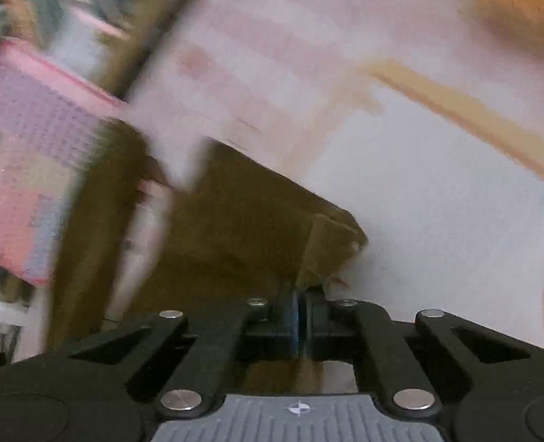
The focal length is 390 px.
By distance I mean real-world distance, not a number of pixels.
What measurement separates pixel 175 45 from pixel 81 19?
14.7 cm

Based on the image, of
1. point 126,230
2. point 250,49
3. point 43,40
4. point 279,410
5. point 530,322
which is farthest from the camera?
point 43,40

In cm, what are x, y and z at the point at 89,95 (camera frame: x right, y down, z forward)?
(-23.6, -15.6, 45.3)

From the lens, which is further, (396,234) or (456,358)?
(396,234)

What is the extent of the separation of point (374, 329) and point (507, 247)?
98 millimetres

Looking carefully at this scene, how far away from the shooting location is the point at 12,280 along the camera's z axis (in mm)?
627

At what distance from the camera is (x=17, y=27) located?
415 mm

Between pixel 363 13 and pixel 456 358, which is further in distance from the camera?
pixel 363 13

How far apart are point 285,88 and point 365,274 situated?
151 millimetres

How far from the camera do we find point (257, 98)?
0.962 feet

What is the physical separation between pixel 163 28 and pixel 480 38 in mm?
420

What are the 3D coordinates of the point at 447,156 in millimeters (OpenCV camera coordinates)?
(83, -30, 174)

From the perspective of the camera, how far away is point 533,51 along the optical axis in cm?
14.8

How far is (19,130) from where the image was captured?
1.481ft

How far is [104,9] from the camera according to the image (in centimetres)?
46.0

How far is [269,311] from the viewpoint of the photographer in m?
0.101

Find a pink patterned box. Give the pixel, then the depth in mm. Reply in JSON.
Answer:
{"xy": [18, 155], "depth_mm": 463}

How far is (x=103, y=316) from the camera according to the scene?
363 millimetres

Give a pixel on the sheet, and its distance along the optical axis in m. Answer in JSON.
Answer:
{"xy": [416, 182], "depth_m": 0.183}
